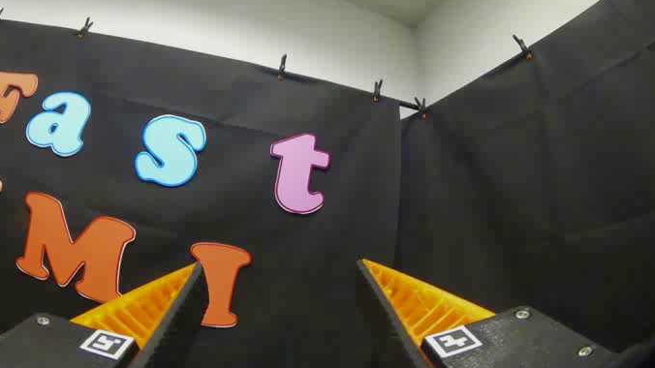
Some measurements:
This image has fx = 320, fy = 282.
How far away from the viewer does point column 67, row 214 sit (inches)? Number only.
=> 24.0
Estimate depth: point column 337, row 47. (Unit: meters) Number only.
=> 1.811
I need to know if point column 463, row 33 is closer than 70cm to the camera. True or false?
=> False.
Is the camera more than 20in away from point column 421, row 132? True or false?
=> True.
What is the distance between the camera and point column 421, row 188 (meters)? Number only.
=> 0.984
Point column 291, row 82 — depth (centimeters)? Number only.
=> 94.7
